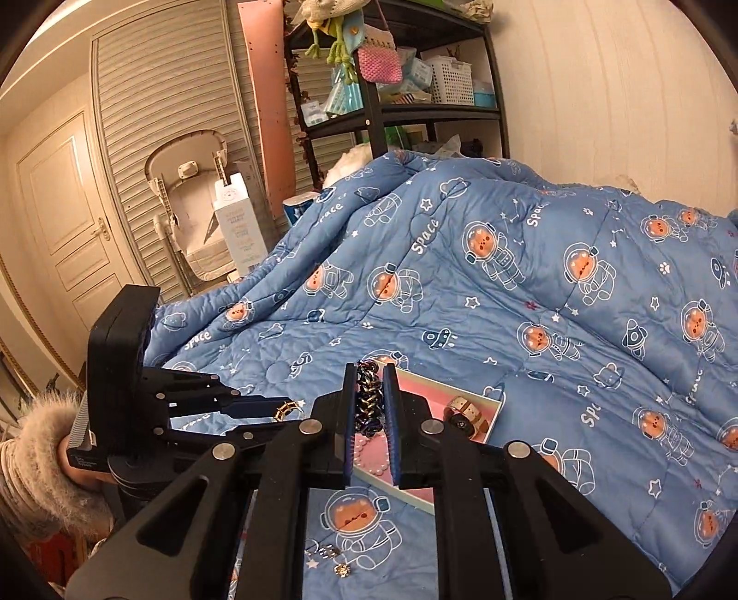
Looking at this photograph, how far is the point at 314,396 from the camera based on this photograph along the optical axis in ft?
1.363

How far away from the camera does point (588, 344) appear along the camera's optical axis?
1.192 feet

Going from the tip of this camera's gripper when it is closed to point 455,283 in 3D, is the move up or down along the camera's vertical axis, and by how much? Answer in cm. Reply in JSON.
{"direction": "up", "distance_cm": 6.3}

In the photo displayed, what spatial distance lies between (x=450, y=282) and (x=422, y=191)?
0.177 metres

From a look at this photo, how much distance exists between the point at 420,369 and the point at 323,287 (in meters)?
0.251

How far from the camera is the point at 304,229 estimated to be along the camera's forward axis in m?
0.655

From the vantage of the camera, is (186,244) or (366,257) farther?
(186,244)

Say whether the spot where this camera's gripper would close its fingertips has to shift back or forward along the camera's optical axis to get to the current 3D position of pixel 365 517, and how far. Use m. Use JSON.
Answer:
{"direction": "forward", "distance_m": 0.123}

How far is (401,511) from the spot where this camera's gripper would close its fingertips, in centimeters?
24.1

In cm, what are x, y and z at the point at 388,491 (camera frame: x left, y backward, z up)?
(-2.3, -26.5, -21.8)

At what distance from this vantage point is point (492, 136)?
44.29 inches

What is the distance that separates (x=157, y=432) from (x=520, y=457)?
0.191 m

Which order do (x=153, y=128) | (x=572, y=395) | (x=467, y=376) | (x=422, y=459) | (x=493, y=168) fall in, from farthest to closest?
(x=153, y=128) > (x=493, y=168) > (x=467, y=376) > (x=572, y=395) > (x=422, y=459)

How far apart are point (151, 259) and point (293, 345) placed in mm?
1399

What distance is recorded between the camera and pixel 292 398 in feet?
1.372

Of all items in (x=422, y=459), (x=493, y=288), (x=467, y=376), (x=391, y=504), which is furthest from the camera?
(x=493, y=288)

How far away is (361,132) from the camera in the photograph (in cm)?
185.9

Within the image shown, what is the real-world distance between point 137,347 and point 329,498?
0.942 ft

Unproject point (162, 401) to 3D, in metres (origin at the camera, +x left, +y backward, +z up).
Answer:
(0.149, -0.155, -0.075)

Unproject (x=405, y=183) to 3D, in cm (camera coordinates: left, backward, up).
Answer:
(-7.3, -52.5, 22.5)

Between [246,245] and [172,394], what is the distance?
27.50 inches

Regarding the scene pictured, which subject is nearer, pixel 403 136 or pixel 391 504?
pixel 391 504

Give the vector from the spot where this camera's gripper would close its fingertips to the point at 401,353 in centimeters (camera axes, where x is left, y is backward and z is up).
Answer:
(-5.4, -33.6, -5.7)

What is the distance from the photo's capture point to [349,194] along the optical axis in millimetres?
613

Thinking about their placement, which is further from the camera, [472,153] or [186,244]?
[186,244]

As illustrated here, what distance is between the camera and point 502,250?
0.445 meters

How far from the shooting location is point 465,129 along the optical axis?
48.24 inches
